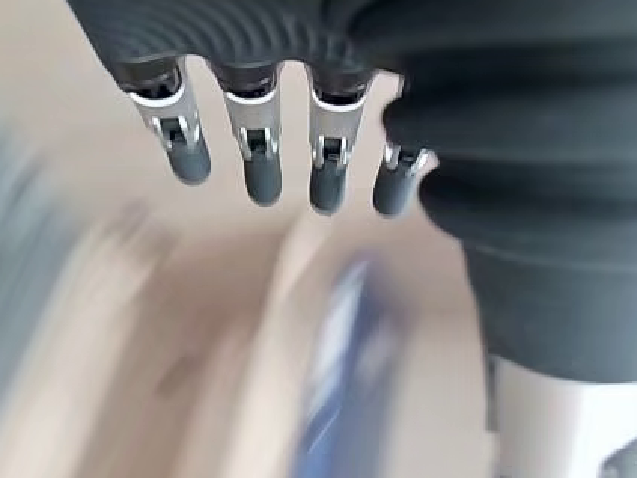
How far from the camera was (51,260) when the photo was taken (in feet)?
2.165

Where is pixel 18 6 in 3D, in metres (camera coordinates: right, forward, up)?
(-0.325, 0.534, 0.248)

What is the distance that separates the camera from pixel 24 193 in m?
0.642

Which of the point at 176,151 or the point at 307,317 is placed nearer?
the point at 176,151

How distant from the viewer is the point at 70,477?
1.860 feet

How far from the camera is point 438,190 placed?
2.74 inches

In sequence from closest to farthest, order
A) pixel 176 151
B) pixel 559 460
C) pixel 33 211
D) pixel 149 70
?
pixel 559 460
pixel 149 70
pixel 176 151
pixel 33 211

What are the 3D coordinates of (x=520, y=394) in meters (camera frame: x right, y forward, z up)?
(0.033, 0.077, -0.026)

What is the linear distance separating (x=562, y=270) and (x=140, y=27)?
0.073 m

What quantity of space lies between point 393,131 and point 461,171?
11 millimetres

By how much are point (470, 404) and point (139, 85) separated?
0.684m

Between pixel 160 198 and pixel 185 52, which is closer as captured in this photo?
pixel 185 52

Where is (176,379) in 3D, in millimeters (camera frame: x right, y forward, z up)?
(-230, 723, -225)

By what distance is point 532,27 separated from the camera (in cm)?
5.0

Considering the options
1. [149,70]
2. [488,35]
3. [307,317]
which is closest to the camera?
[488,35]

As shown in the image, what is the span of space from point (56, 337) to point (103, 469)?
0.203m

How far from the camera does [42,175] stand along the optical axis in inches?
26.14

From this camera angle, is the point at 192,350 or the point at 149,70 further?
the point at 192,350

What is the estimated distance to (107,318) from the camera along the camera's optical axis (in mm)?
682

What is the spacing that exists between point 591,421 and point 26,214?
72.5 cm

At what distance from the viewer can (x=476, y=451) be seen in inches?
25.20

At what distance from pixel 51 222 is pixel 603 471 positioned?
732mm

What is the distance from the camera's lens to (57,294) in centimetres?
66.2
